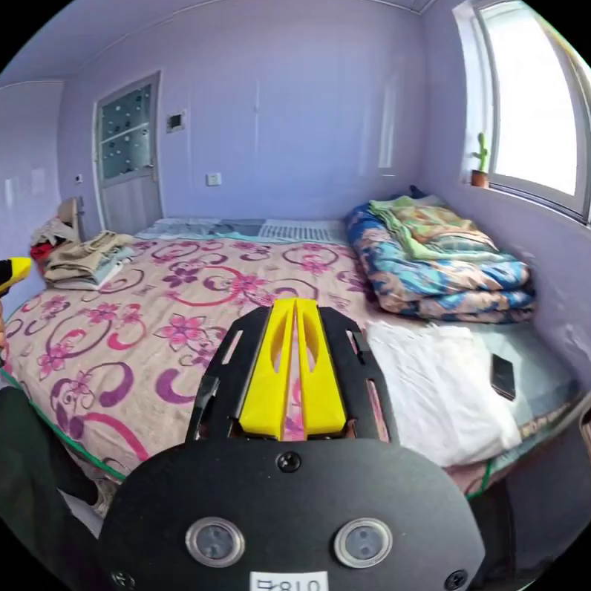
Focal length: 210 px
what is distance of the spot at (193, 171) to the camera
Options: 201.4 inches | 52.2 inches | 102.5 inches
52.2 inches
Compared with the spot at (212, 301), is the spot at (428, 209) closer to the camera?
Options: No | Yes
No
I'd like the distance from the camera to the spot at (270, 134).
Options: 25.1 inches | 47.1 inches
47.1 inches
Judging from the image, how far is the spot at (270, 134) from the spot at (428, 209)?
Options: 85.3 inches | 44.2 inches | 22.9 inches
44.2 inches
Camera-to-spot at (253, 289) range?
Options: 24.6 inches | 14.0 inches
24.6 inches
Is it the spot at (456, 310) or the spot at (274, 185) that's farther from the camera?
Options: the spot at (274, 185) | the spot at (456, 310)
the spot at (274, 185)
